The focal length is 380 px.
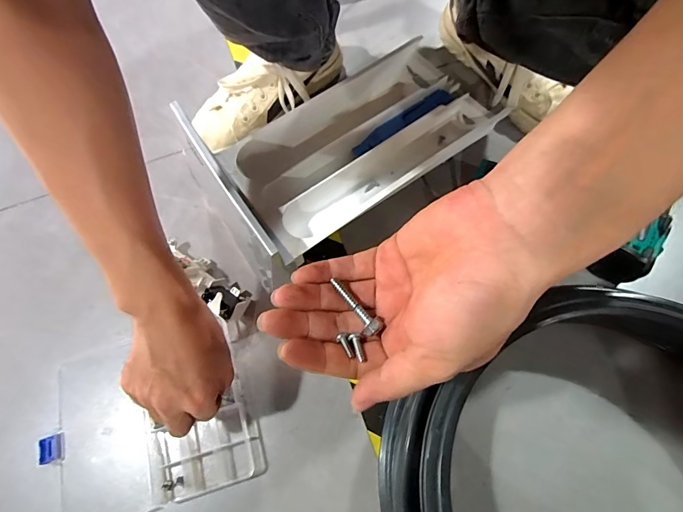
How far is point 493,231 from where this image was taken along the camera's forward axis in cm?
15.9

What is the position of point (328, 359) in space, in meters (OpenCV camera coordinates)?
(-0.007, 0.056, 0.206)

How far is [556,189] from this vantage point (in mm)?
152

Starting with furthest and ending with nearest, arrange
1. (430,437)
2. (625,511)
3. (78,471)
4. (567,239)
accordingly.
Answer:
(78,471), (625,511), (430,437), (567,239)

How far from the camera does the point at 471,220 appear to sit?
6.59 inches

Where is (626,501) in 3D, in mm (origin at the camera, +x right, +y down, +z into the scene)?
(259, 224, 340)

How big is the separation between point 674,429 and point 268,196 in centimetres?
46.3

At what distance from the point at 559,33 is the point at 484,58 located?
0.169 m

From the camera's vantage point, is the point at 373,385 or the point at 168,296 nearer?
the point at 373,385

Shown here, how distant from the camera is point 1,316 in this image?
0.450 metres

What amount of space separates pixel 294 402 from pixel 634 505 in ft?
1.073

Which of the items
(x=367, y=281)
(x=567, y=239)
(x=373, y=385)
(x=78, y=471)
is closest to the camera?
(x=567, y=239)

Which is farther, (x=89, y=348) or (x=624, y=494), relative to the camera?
(x=89, y=348)

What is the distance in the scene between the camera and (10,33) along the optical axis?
0.690ft

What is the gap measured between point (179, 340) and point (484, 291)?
0.801ft

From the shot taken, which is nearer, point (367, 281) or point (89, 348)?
point (367, 281)

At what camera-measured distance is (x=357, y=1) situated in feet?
2.122

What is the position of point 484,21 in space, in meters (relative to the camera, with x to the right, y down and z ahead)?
(0.148, -0.243, 0.403)

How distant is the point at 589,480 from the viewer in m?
0.351

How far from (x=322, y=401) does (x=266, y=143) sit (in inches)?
11.52

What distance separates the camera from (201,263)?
0.456m

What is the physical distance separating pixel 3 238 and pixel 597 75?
0.644 metres

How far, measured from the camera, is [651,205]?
14.8 centimetres
